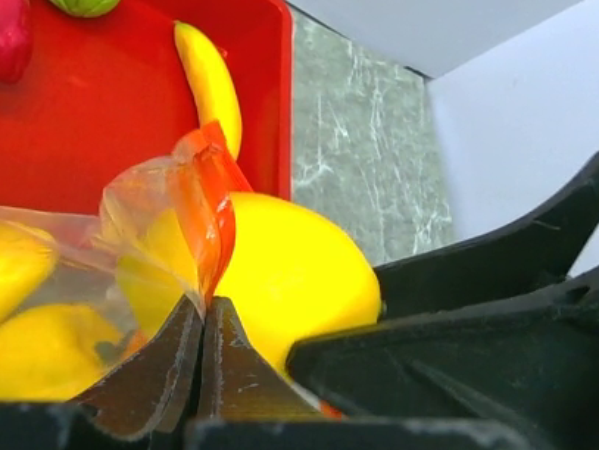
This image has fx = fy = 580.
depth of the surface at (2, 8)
around 31.9 centimetres
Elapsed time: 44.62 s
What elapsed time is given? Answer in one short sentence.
The elapsed time is 44.62 s.
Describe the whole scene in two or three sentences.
Dark gripper parts reach in from the bottom and right, close to a clear plastic bag with an orange-red edge and a large, rounded yellow object. More yellow items can be seen through the bag at the left. Behind them is a red tray holding a banana and parts of a pink item and a green item, next to a grey-green marbled surface and pale walls or panels.
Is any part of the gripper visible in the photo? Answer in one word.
Yes
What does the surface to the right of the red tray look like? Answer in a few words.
Grey-green with white marbling
